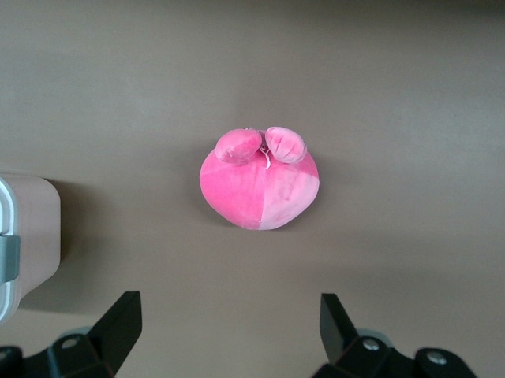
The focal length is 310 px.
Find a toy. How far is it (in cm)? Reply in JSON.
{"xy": [258, 175], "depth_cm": 40.3}
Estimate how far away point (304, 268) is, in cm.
56.6
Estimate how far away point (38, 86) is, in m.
0.541
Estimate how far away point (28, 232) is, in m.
0.444
